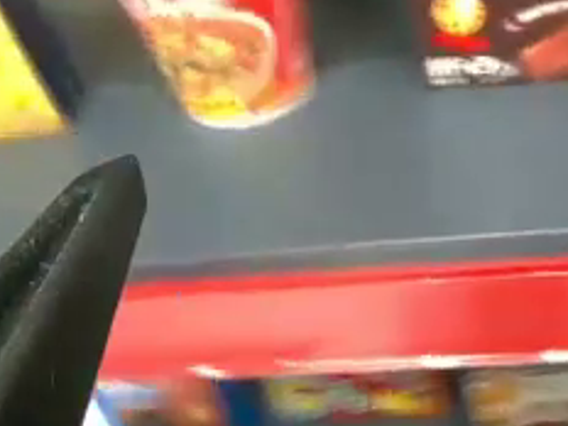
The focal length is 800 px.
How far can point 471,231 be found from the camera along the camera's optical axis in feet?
0.89

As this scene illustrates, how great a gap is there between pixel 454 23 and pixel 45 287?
241 millimetres

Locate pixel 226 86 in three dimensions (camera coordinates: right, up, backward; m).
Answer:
(-0.022, 0.050, -0.325)

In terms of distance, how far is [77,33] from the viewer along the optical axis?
16.40 inches

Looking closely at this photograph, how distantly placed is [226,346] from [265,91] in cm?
10.4

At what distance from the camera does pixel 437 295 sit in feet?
0.88

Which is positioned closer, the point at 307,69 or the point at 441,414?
the point at 307,69

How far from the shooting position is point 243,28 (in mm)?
307

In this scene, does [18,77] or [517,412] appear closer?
[18,77]

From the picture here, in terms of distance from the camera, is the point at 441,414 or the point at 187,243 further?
the point at 441,414

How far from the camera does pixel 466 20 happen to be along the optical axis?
0.996 ft

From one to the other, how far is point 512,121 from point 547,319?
3.30 inches

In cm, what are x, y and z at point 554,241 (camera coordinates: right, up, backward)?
(9.1, -0.9, -26.2)

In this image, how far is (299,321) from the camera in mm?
283

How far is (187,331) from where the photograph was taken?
0.970 ft

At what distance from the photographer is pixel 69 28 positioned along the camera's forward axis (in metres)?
0.42

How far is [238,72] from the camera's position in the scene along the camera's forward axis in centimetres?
32.0

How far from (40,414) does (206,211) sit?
0.713 feet

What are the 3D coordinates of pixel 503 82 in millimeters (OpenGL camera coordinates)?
(89, 53, -319)

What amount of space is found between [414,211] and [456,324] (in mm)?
43

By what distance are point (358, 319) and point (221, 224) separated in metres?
0.06
